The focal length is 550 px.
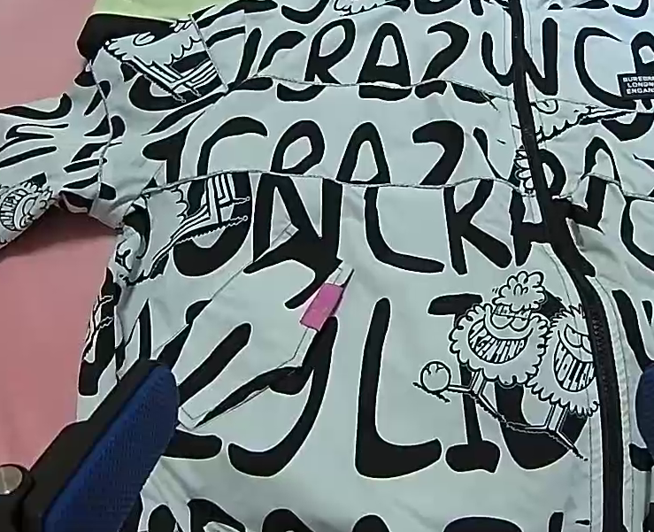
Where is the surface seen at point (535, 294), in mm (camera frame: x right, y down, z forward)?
(120, 18, 299)

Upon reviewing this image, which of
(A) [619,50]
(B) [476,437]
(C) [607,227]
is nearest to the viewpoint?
(B) [476,437]

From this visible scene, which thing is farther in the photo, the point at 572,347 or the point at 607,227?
the point at 607,227

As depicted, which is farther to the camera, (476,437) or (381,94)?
(381,94)

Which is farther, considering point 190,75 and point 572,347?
point 190,75

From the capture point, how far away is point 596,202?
0.35m

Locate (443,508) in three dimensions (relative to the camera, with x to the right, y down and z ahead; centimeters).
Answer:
(5.5, 12.5, 25.3)

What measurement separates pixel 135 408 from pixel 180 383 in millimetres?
239

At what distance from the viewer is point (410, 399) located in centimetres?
29.4

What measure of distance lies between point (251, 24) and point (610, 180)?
0.35 meters

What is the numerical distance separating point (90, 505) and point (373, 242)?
0.30 meters

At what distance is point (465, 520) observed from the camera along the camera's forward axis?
246 mm

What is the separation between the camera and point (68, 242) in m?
0.40

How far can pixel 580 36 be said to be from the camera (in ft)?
1.45

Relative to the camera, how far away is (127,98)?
1.504 ft

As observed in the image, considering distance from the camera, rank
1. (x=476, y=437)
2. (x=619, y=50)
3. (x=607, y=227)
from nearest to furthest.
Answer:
(x=476, y=437) < (x=607, y=227) < (x=619, y=50)

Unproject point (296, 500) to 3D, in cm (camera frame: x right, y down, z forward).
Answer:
(-1.9, 12.4, 26.9)

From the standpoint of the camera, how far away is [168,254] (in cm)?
37.1

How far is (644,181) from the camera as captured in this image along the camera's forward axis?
35.5cm

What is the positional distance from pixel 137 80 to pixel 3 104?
0.22m

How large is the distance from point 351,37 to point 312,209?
0.616 ft

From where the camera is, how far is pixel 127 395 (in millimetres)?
98

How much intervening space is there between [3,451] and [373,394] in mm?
263
